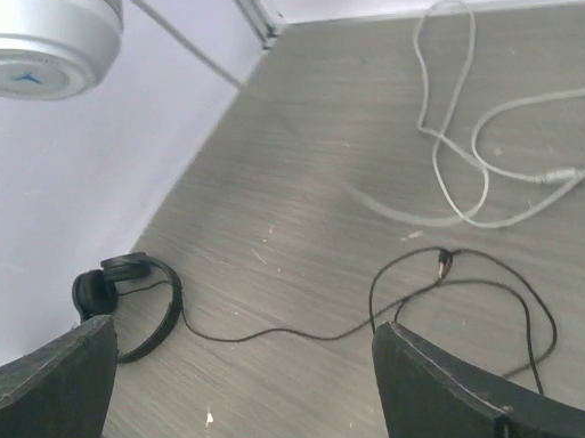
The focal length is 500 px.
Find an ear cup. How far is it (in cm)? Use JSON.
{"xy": [92, 291], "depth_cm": 69.5}
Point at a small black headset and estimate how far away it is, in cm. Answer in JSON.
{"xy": [122, 268], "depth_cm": 68.9}
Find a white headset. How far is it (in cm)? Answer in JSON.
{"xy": [25, 43], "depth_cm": 23.2}
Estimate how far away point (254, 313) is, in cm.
58.1
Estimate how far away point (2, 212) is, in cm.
72.2
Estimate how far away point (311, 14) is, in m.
0.832
